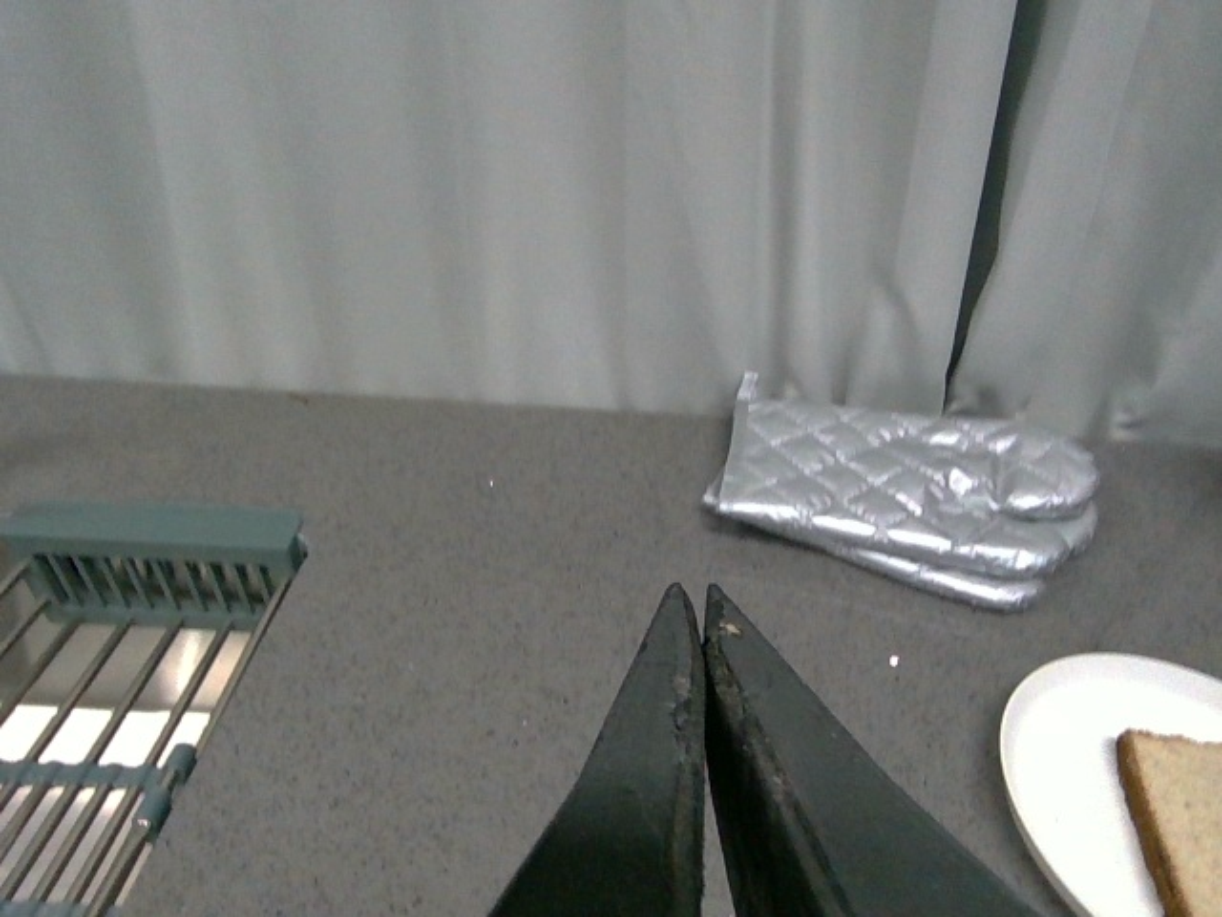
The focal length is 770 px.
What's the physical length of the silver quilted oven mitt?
250 mm

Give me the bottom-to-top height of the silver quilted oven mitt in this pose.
45 mm

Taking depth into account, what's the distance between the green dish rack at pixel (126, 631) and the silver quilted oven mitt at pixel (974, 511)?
556 mm

